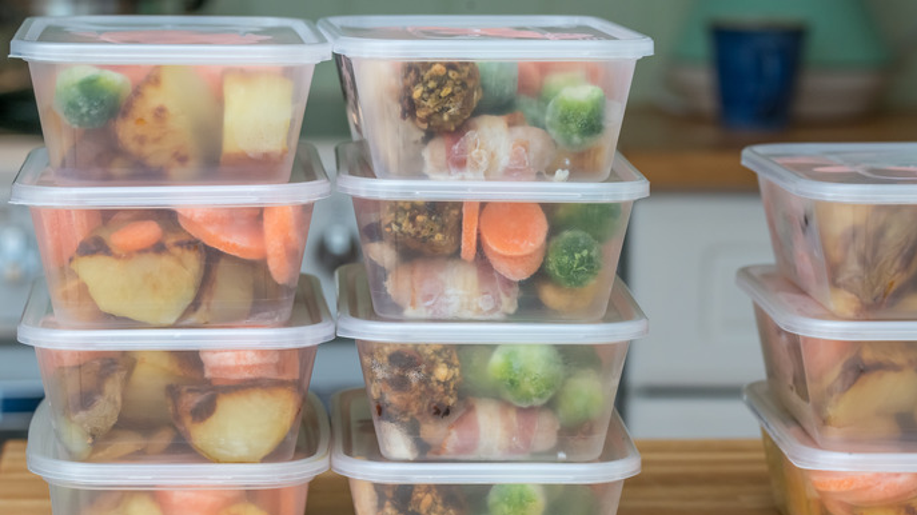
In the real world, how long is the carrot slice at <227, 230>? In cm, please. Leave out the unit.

3.6

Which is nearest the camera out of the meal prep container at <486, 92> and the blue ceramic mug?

meal prep container

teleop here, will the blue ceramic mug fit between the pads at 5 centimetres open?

no

